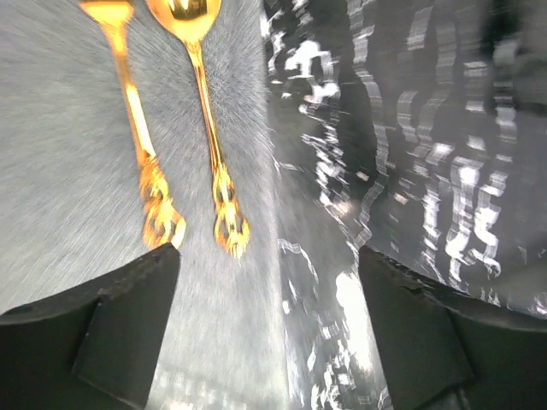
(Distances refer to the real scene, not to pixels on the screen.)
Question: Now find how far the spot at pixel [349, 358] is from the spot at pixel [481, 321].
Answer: My estimate is 298 millimeters.

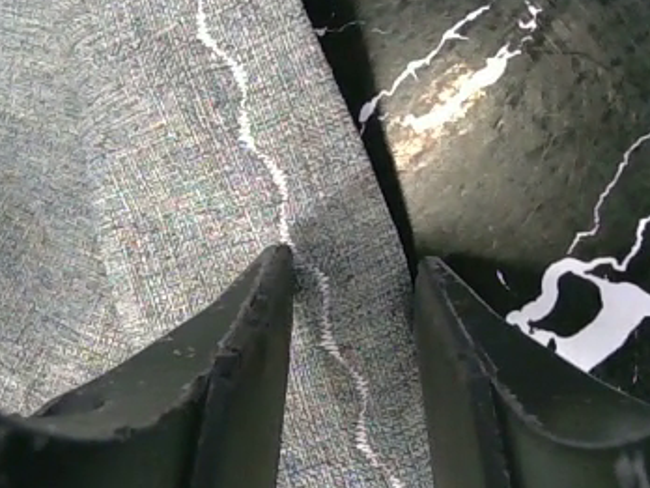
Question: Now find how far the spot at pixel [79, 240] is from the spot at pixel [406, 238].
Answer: My estimate is 88 millimeters.

